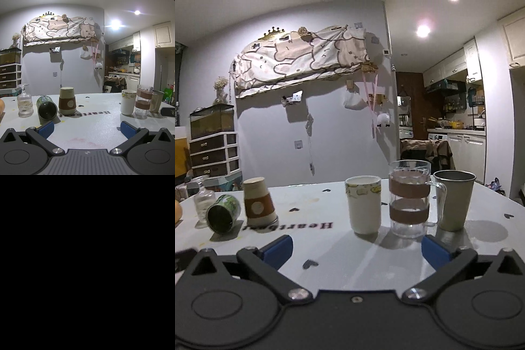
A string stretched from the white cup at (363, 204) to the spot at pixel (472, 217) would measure 0.8 feet.
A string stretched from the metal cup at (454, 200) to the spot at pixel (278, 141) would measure 4.0 feet.
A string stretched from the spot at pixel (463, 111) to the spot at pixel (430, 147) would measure 6.3 feet.
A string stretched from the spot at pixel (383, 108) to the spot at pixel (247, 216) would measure 3.6 feet.
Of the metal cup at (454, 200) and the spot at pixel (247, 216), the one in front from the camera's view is the metal cup at (454, 200).
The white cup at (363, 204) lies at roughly 1.1 feet from the camera.
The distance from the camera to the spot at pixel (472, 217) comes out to 1.2 feet.
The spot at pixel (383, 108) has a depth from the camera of 4.1 feet.
